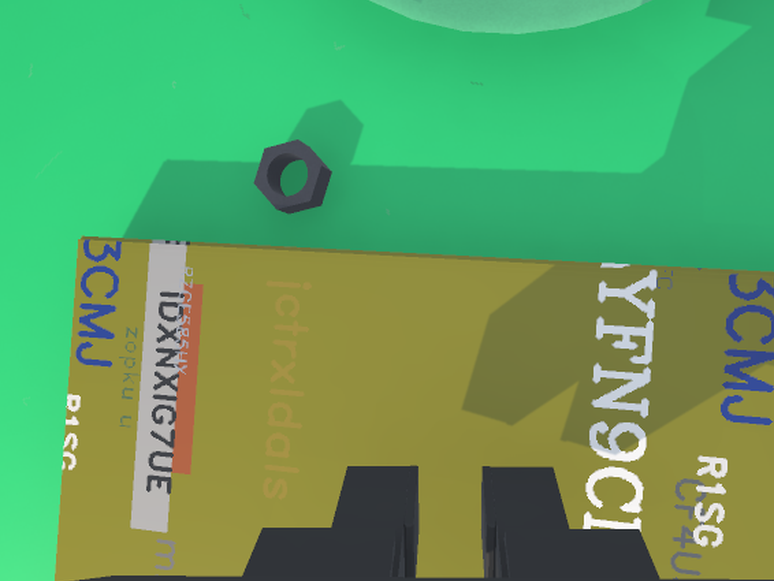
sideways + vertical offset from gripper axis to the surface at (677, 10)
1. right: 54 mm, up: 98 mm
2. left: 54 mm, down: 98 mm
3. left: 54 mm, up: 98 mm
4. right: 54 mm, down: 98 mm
1.
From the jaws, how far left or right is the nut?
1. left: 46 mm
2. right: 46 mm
1.
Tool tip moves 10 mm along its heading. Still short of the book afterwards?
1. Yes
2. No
1.
